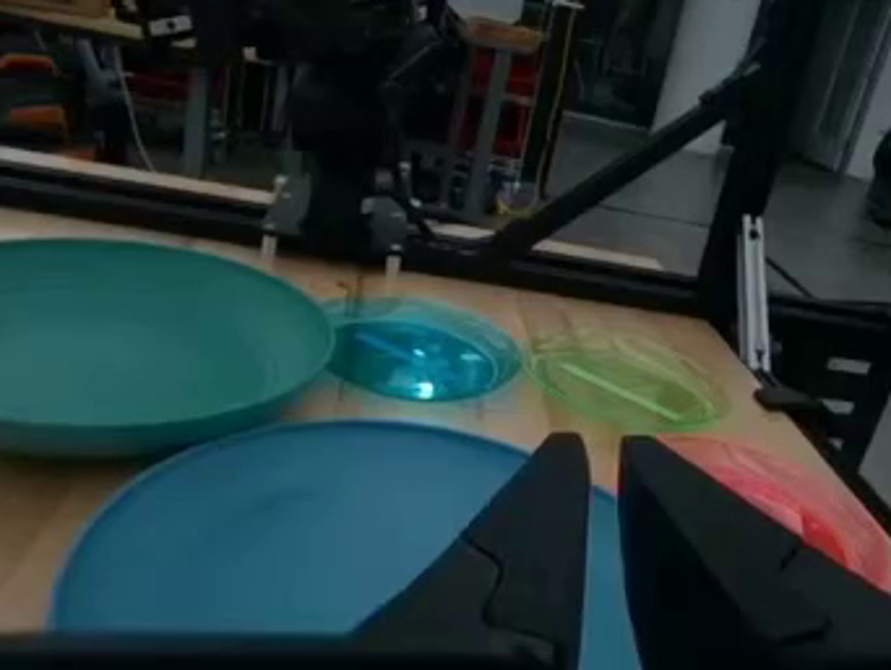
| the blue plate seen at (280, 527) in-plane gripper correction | 13 centimetres left, 16 centimetres down |
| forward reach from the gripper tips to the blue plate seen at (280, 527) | 23 centimetres |
